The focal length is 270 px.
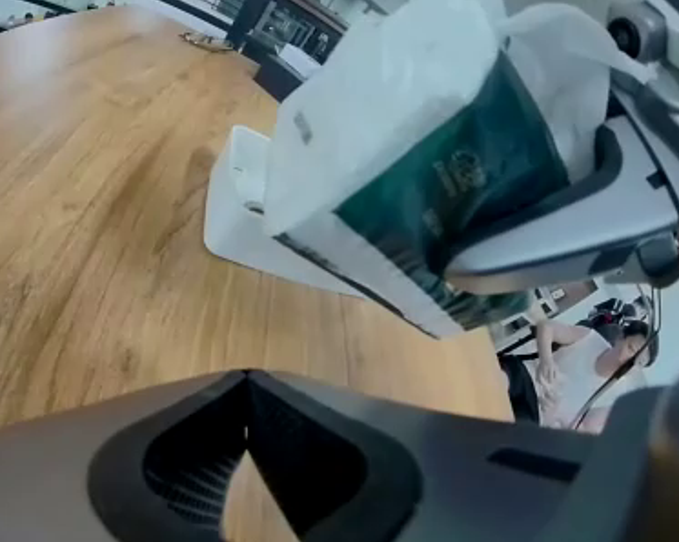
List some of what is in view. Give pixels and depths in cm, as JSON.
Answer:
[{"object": "green wrapper", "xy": [446, 148], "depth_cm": 8.5}]

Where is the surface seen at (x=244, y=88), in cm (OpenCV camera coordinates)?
(-16.4, -35.7, 44.1)

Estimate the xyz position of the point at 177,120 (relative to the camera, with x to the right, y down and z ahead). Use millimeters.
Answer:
(-182, -180, 255)

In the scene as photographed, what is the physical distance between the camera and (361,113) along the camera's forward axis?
8.6cm

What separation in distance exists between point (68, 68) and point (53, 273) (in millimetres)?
286

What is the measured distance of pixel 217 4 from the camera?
3.201m

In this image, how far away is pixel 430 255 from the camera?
0.125 metres

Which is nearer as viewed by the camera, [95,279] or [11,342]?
[11,342]

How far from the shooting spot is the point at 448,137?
8.2 cm

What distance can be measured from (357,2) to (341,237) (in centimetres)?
652.8

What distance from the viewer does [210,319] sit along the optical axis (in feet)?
0.587

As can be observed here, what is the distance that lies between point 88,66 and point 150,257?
0.969ft

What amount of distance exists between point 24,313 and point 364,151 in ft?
0.613

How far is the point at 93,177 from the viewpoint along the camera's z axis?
149mm

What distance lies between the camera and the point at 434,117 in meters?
0.076

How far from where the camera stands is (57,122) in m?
0.136

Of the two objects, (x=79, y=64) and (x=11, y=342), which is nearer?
(x=11, y=342)
